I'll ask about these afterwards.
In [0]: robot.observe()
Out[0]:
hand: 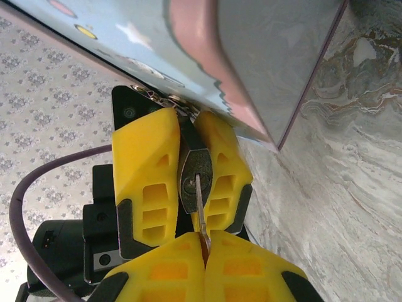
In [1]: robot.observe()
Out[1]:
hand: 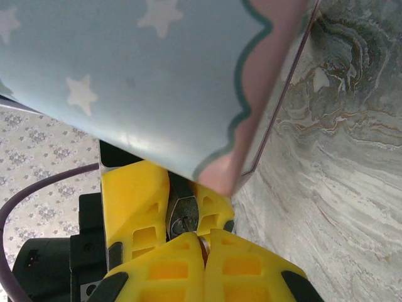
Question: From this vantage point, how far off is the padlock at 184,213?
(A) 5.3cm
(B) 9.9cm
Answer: (B) 9.9cm

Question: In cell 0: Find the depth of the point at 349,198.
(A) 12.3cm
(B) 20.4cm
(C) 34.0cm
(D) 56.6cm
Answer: (B) 20.4cm

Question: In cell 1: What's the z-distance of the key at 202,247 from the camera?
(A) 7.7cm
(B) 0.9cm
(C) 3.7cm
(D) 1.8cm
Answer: (A) 7.7cm

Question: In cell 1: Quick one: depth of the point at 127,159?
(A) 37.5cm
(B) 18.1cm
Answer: (B) 18.1cm

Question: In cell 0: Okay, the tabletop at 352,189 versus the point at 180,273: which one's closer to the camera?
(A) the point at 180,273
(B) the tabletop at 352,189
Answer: (A) the point at 180,273

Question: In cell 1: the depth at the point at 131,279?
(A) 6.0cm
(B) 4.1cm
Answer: (A) 6.0cm

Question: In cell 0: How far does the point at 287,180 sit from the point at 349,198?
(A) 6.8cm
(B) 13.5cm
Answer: (B) 13.5cm

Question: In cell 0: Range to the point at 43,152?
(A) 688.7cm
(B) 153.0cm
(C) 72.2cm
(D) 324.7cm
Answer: (C) 72.2cm

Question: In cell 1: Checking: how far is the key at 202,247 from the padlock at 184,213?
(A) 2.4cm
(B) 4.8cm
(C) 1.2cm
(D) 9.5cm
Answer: (A) 2.4cm

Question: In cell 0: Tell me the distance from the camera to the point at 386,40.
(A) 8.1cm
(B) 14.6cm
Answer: (B) 14.6cm

